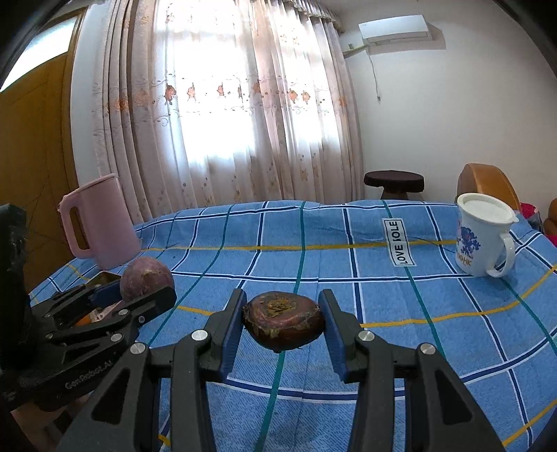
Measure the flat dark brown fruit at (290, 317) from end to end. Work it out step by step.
True size: about 3.7 cm
Edge pixels: (246, 329), (320, 310)
Size in the image = sqrt((320 - 246)^2 + (329 - 310)^2) = 76 px
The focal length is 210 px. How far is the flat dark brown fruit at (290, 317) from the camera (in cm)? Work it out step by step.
Distance from the camera = focal length * true size / size in the image = 210 * 3.7 / 76 = 10.2 cm
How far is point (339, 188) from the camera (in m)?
2.023
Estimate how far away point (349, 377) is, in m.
0.062
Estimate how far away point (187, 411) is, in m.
0.040
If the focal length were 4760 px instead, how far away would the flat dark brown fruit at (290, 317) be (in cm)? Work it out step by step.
Distance from the camera = focal length * true size / size in the image = 4760 * 3.7 / 76 = 231.7 cm
